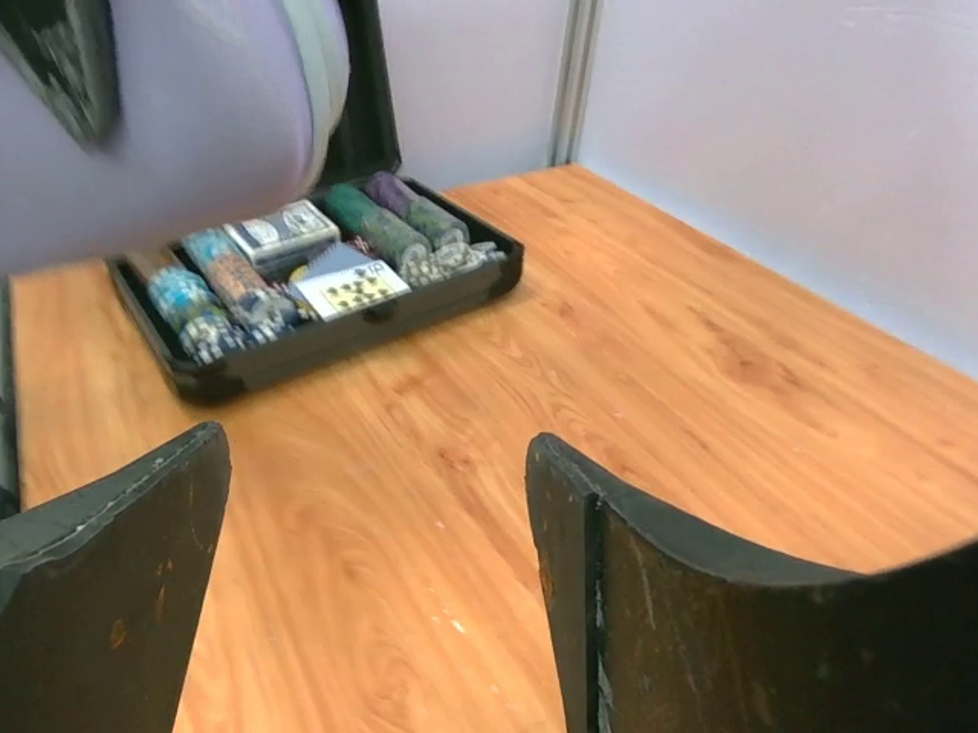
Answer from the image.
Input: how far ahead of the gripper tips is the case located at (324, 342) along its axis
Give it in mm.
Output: The remaining forward travel before the fingers are even with the case located at (324, 342) is 263 mm.
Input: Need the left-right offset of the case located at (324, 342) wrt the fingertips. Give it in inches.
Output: Lining my fingers up with the case located at (324, 342) takes a sideways move of 2.2 in left.
